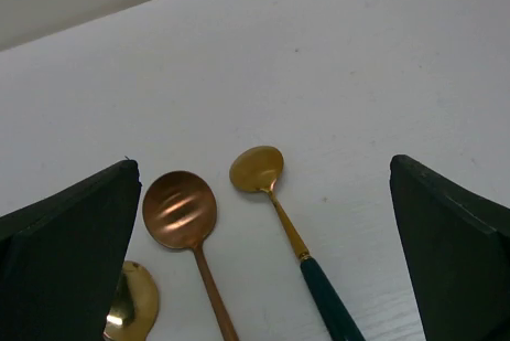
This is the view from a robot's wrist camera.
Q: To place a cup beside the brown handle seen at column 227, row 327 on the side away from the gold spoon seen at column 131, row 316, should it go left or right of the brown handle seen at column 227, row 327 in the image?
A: right
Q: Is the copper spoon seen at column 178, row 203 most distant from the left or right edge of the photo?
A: right
